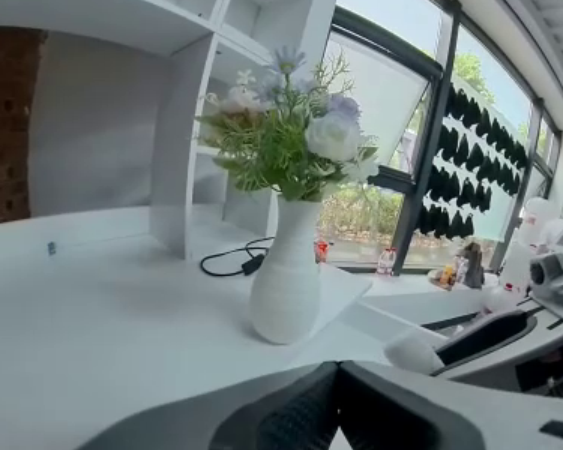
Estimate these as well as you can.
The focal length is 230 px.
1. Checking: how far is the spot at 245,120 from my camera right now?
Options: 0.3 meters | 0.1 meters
0.3 meters
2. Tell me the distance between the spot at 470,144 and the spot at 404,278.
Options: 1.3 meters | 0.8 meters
1.3 meters
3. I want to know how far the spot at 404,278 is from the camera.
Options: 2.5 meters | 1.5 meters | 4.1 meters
1.5 meters
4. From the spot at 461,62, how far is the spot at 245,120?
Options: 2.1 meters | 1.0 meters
2.1 meters
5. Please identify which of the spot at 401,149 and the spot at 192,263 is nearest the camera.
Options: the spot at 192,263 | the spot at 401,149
the spot at 192,263
